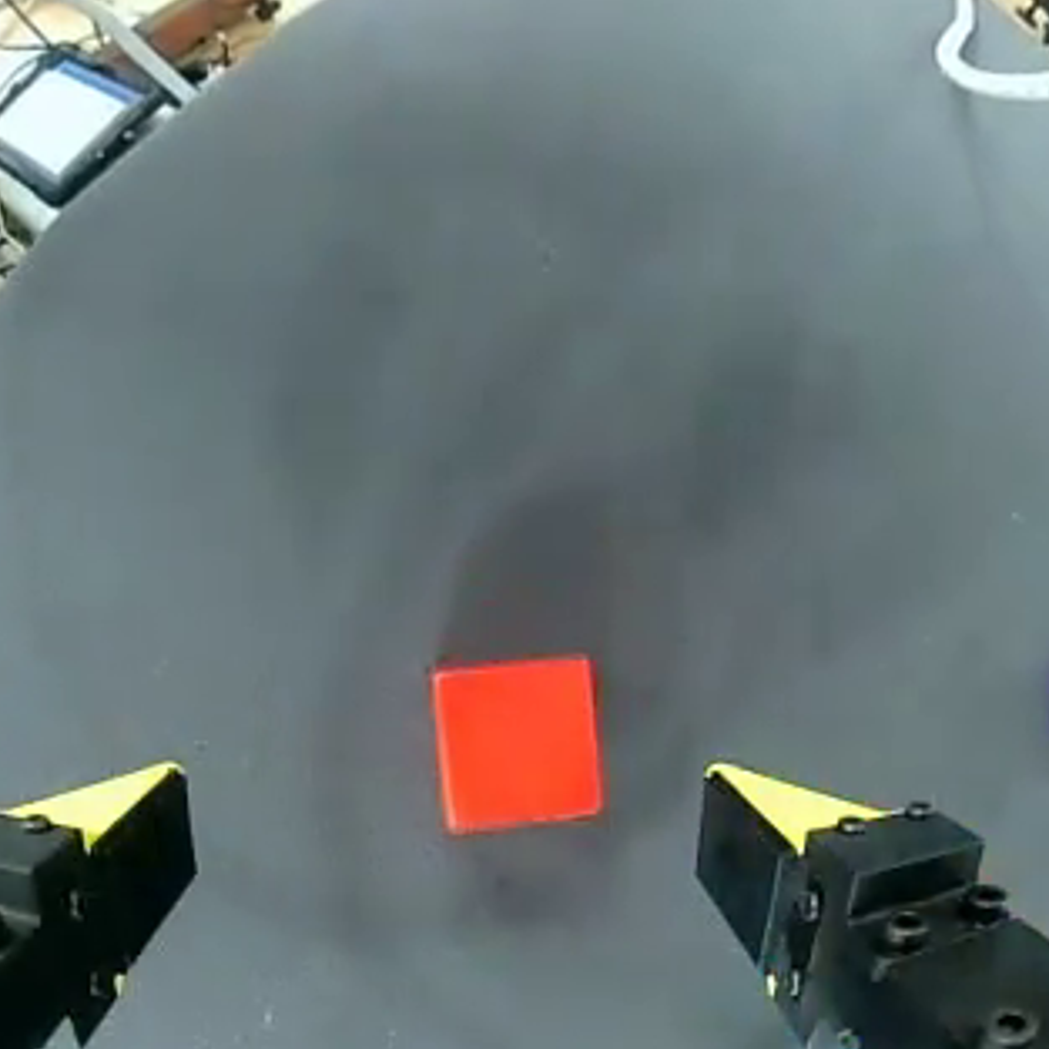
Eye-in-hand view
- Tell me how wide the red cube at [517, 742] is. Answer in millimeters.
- 30 millimeters
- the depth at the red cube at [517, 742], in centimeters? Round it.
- 13 centimeters
